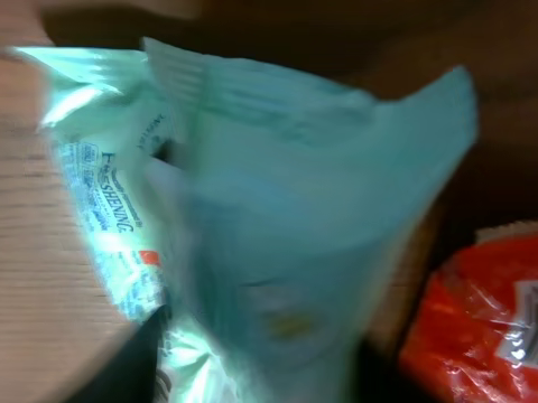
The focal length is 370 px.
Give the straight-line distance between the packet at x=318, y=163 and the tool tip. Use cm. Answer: 4.9 centimetres
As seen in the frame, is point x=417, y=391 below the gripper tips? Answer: yes
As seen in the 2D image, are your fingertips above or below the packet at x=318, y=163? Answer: below
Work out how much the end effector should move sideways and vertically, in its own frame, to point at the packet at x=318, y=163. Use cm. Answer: 2.1 centimetres to the right, 4.2 centimetres up
